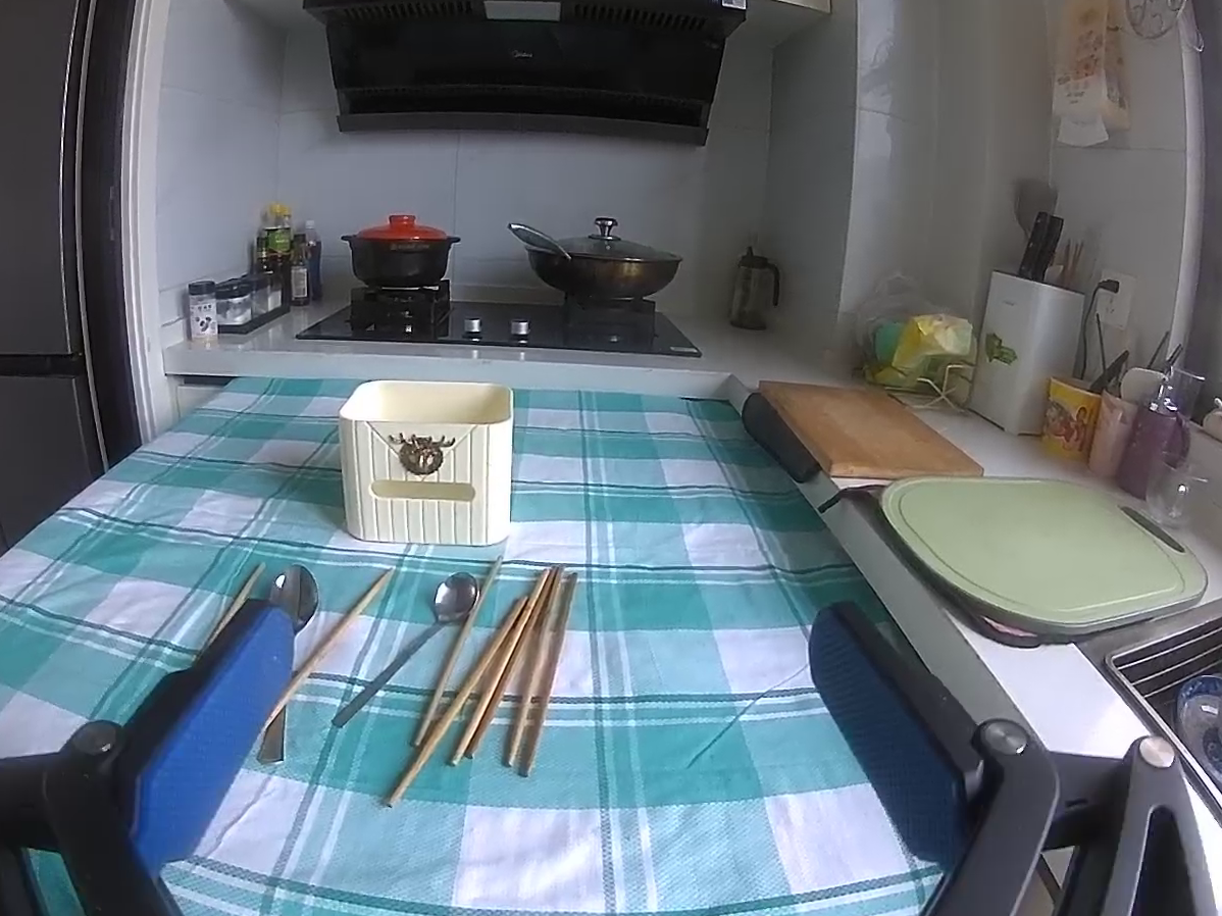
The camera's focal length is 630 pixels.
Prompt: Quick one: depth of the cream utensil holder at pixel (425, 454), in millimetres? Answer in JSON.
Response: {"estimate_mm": 554}

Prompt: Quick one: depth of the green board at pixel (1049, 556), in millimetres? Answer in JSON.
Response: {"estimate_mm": 431}

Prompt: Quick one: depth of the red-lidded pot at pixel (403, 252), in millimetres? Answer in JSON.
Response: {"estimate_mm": 1197}

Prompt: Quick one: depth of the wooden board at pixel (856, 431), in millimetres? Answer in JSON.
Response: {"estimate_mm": 709}

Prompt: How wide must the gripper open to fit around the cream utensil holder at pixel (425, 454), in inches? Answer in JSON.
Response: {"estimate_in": 6.2}

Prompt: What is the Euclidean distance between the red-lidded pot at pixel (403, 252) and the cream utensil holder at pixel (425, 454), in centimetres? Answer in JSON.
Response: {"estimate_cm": 75.9}

